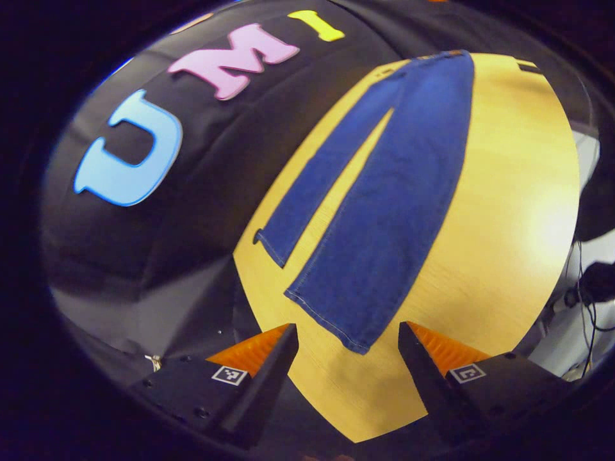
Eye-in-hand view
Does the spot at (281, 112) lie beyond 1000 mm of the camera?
no

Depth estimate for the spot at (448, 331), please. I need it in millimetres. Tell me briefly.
Looks like 145 mm.

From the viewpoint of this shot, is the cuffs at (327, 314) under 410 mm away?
yes

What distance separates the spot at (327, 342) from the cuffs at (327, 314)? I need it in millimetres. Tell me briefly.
They're about 49 mm apart.

